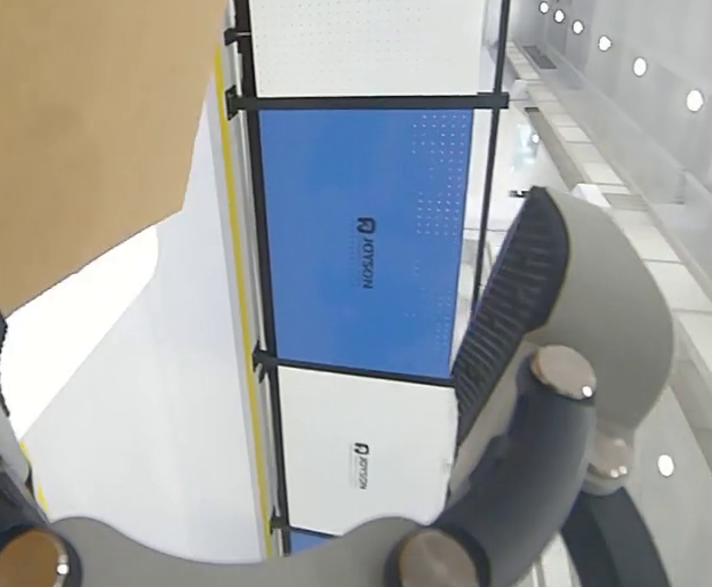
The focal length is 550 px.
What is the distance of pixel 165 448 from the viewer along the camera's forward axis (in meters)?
2.223

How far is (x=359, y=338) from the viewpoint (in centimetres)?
305.6

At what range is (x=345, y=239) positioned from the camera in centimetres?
274.7

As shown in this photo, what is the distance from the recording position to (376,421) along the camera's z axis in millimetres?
3343

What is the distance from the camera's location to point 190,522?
2.627 meters

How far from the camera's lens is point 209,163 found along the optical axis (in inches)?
87.44

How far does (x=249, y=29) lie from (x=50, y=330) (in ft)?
7.264

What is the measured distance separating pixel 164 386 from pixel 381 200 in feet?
4.073

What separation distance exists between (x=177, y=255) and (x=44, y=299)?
1791mm

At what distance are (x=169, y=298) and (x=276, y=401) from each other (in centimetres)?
147.1

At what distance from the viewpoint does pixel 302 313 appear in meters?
3.031

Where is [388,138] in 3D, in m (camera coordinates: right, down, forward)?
(0.120, -0.640, 2.449)

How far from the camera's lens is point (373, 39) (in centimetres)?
221.5

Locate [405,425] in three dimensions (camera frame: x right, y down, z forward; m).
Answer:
(0.214, 0.743, 3.319)

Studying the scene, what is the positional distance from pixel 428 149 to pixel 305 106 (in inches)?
22.66

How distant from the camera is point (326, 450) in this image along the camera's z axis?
11.565 ft

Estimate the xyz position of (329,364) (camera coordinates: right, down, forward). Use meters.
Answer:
(-0.192, 0.427, 3.191)

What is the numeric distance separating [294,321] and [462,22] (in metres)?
1.734
